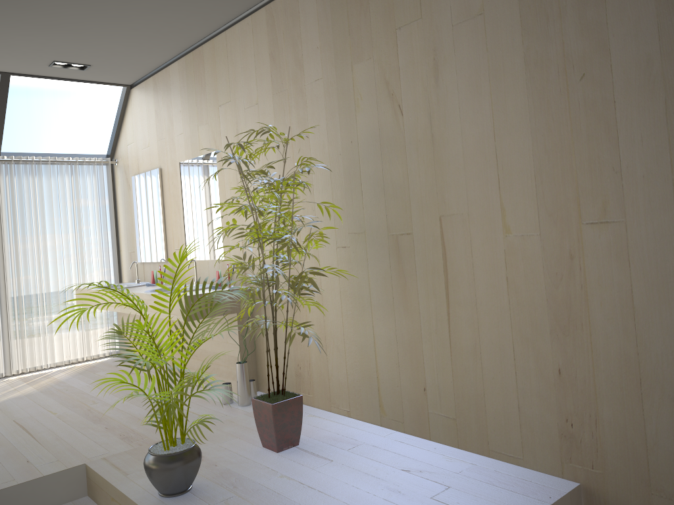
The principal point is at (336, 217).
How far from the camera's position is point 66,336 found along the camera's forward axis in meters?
5.78

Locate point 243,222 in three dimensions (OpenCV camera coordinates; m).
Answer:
(-0.70, 0.04, 4.36)

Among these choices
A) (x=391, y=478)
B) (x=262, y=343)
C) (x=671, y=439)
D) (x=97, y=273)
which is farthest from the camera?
(x=97, y=273)

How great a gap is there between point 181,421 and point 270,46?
249 cm

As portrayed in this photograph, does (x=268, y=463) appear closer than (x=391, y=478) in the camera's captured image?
No

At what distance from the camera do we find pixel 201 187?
483 centimetres

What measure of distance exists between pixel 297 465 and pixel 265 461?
0.61 feet

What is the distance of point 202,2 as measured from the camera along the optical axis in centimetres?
396

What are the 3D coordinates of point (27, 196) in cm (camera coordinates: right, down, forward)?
(-301, -20, 566)

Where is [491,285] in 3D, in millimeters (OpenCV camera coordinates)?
(722, 316, 2724)

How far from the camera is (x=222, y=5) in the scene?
4.03 m

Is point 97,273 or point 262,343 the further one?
point 97,273

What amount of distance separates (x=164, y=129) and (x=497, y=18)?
3516 millimetres

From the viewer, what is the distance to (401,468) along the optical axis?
2730 mm

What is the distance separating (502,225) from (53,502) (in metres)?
2.66

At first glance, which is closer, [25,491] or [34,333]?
[25,491]

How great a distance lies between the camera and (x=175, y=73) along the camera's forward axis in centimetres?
509

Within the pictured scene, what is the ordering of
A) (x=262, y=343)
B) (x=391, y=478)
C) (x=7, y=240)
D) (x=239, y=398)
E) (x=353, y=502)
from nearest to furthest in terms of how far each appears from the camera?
(x=353, y=502) < (x=391, y=478) < (x=239, y=398) < (x=262, y=343) < (x=7, y=240)

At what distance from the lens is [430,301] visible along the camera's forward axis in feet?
9.87

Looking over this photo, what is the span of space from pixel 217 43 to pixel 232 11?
16.9 inches

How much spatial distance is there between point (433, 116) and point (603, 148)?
89 centimetres

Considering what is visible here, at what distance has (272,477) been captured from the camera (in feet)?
9.00

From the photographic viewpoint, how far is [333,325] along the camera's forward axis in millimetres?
3613
